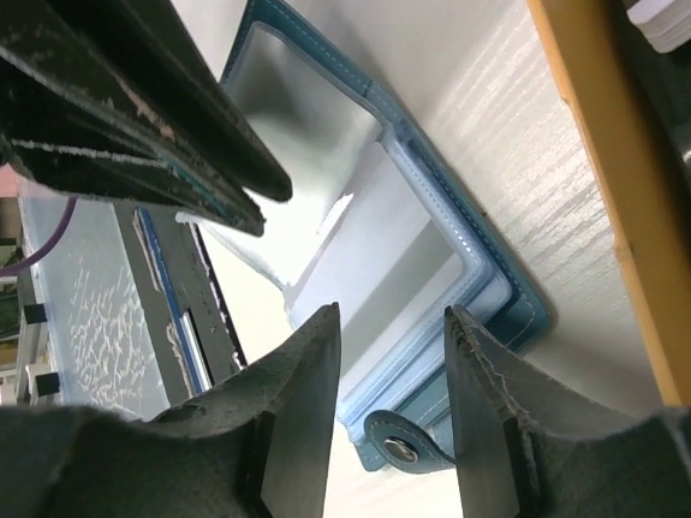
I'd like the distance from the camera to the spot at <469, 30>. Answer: Approx. 0.148 metres.
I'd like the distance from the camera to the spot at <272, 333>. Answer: Approx. 0.258 metres.
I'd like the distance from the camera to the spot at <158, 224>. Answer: Approx. 0.374 metres.
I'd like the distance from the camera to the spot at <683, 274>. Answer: Approx. 0.083 metres.
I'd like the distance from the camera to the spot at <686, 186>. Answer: Approx. 0.096 metres.
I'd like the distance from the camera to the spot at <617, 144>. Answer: Approx. 0.083 metres.
